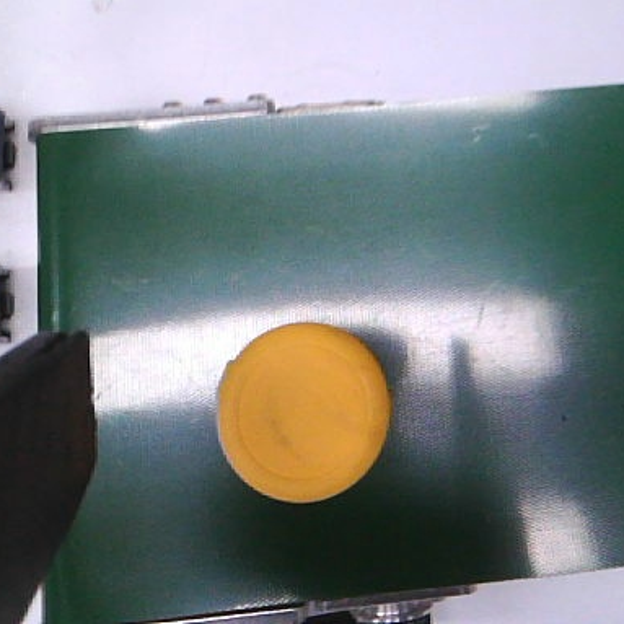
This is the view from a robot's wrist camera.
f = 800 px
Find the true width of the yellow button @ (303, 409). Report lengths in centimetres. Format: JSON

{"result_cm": 3.9}

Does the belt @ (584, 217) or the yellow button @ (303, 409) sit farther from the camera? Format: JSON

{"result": "belt"}

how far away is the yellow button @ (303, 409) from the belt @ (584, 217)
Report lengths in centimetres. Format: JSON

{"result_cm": 11.9}

